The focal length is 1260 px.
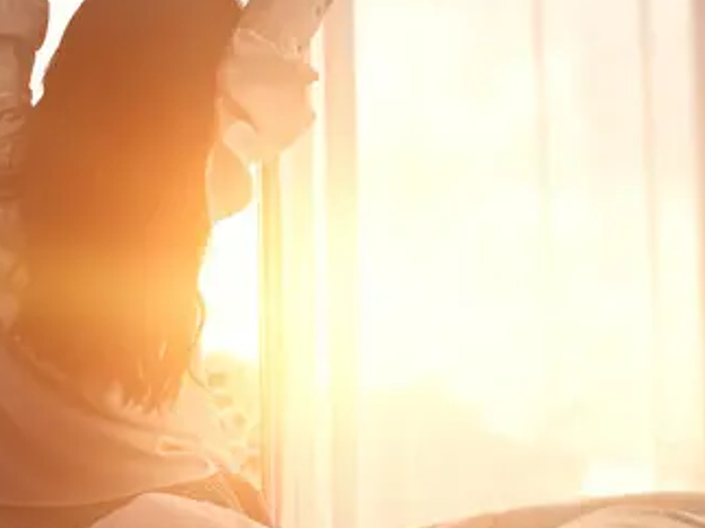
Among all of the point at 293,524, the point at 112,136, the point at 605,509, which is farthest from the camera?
the point at 293,524

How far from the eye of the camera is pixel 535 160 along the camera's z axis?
2790mm

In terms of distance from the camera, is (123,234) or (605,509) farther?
(123,234)

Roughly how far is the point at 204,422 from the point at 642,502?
2.27ft

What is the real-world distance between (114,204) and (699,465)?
1830 millimetres

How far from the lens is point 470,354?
2718mm

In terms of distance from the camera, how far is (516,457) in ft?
8.83

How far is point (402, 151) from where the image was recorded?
9.05 ft

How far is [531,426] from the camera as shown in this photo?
270 cm

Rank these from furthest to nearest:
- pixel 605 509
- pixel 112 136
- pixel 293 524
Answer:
pixel 293 524
pixel 112 136
pixel 605 509

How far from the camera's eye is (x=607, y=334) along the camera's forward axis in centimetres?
276

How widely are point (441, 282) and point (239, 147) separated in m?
1.31

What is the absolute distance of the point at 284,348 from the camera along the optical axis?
2675mm

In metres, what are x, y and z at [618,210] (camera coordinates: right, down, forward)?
(0.57, -0.11, 2.80)

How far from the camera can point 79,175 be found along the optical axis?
49.7 inches

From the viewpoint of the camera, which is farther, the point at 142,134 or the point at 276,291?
the point at 276,291

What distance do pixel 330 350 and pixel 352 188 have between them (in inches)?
13.9

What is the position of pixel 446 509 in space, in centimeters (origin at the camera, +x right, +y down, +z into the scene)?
(20, 52, 265)

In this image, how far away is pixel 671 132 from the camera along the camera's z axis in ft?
9.34

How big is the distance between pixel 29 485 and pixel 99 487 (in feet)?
0.24

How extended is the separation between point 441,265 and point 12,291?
5.08ft

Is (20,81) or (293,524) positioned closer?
(20,81)

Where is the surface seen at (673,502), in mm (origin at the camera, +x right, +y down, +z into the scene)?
(227, 170, 908)
